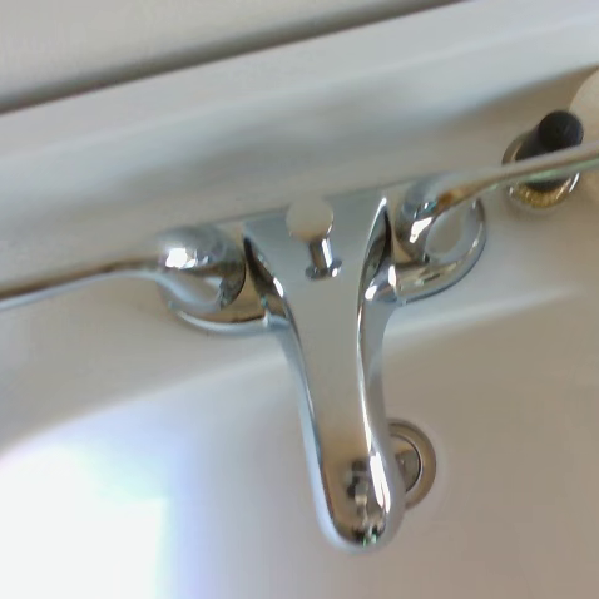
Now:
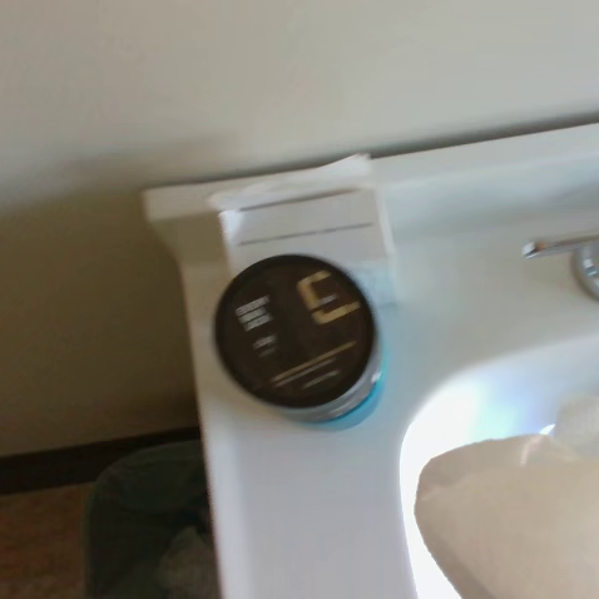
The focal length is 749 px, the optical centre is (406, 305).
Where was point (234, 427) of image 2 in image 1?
out of view
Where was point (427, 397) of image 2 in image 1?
out of view
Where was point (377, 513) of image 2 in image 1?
out of view
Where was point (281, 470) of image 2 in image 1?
out of view
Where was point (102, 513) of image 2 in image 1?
out of view
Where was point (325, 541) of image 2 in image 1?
out of view
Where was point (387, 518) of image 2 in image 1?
out of view
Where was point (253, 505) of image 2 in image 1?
out of view
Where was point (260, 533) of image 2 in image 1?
out of view
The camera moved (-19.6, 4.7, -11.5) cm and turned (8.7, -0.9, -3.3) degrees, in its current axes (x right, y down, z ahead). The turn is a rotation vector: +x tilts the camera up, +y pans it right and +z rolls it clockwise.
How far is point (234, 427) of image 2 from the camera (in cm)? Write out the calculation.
Same point in image 1: out of view, so can't triangulate
Estimated depth ≈ 43.0 cm
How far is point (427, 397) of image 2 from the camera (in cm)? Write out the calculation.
Same point in image 1: out of view, so can't triangulate
Estimated depth ≈ 43.5 cm
